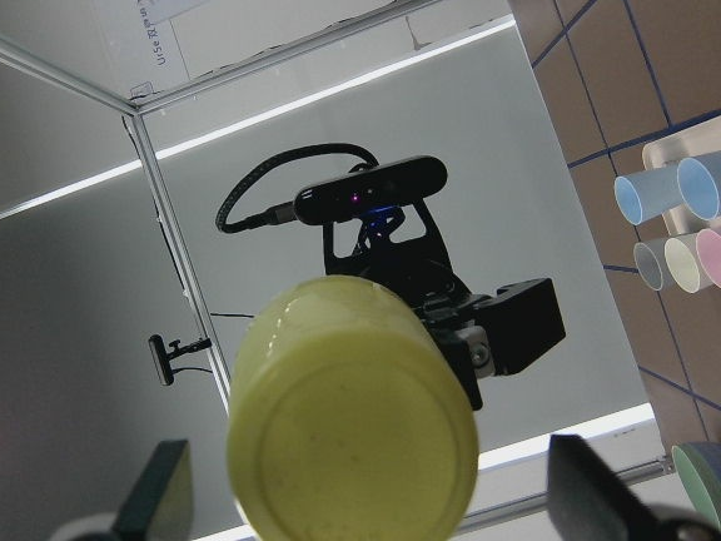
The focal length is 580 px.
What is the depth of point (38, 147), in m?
2.521
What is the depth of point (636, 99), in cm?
91.1
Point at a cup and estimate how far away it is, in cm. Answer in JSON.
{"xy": [647, 193], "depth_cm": 82.2}
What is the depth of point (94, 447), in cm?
249.7
